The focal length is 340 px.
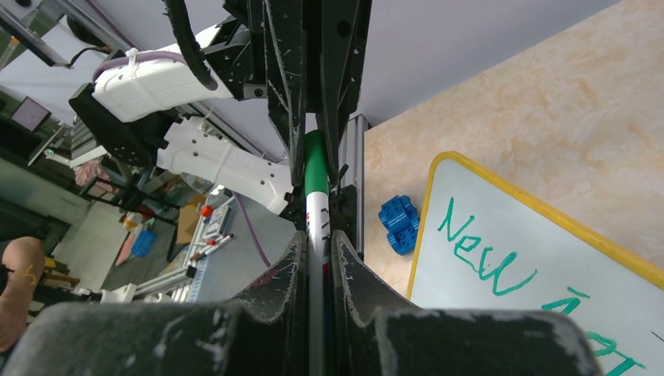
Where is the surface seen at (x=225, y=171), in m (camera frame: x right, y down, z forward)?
(-0.157, -0.027, 0.498)

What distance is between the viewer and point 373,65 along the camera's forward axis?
0.694 m

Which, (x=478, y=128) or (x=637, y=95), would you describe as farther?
(x=478, y=128)

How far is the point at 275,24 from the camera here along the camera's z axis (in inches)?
6.78

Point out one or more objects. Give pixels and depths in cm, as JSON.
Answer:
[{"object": "whiteboard", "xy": [548, 267], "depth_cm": 19.9}, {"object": "white barrel", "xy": [317, 215], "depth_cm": 14.4}]

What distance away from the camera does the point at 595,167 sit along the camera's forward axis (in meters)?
0.412

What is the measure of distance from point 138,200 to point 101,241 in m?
1.445

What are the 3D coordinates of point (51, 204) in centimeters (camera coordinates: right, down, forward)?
(-352.5, 17.1, 418.9)

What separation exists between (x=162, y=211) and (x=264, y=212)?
3.078m

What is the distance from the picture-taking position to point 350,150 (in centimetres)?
75.0

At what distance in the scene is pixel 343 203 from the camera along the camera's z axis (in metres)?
0.655

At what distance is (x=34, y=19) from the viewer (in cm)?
62.7

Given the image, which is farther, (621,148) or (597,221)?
(621,148)

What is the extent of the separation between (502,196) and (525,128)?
348 millimetres

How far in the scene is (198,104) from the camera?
2.613ft

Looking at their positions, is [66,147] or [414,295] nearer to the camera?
[414,295]

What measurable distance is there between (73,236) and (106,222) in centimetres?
38.9

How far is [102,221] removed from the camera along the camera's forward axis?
425.3cm
